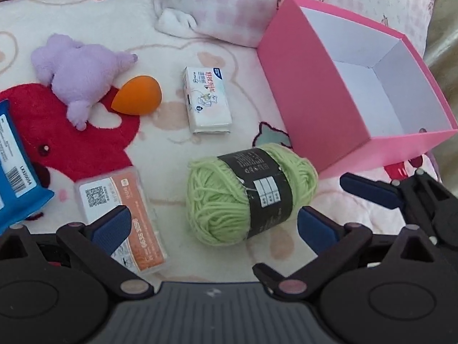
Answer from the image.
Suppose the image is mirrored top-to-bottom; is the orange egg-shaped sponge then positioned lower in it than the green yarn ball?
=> Yes.
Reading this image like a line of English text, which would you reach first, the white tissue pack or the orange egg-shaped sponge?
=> The orange egg-shaped sponge.
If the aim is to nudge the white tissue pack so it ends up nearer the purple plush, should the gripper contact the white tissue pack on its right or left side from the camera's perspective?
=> Right.
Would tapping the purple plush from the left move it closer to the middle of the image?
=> Yes.
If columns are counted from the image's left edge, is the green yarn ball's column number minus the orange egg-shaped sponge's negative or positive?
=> Positive.
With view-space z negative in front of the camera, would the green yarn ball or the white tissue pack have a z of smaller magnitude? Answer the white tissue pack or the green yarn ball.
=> The green yarn ball.
